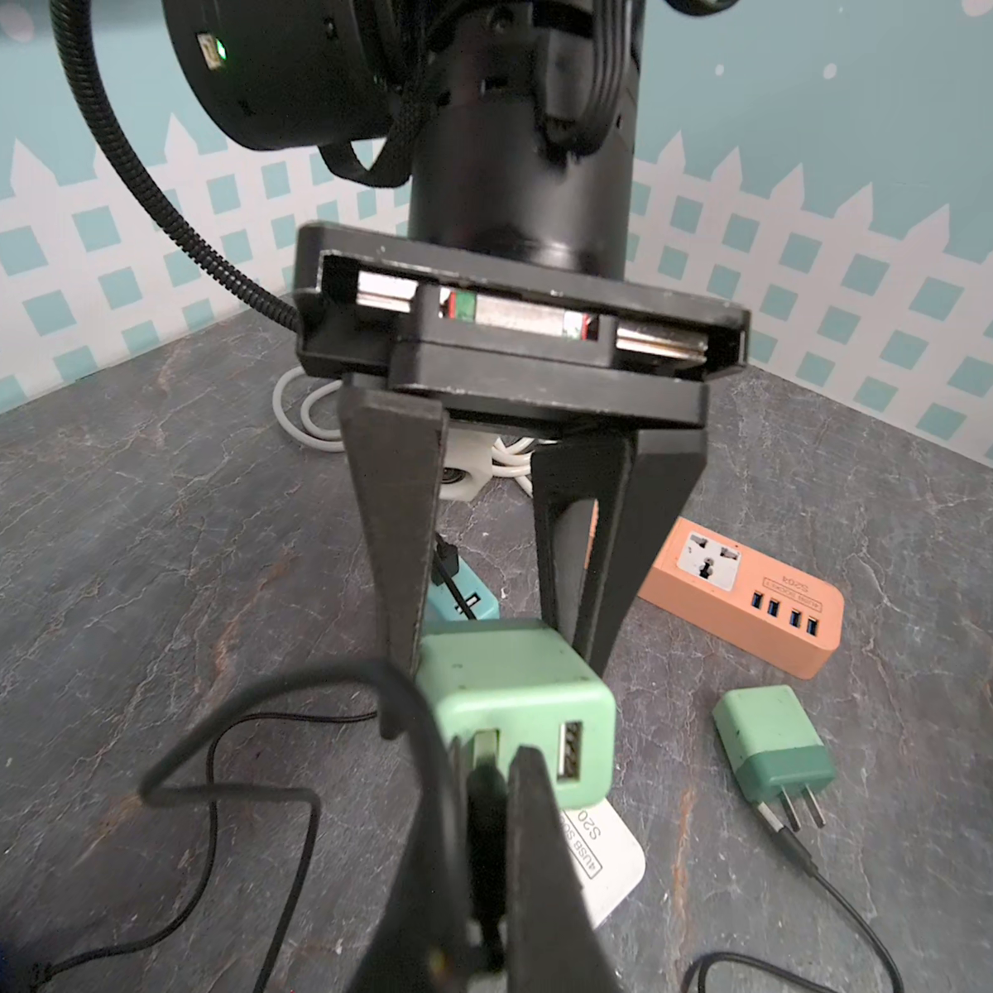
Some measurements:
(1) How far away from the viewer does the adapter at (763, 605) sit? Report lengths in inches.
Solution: Looks like 12.8 in.
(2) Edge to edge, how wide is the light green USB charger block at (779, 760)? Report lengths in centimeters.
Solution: It's about 4.4 cm across.
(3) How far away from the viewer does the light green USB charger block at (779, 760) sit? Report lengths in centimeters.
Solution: 26.7 cm from the camera.
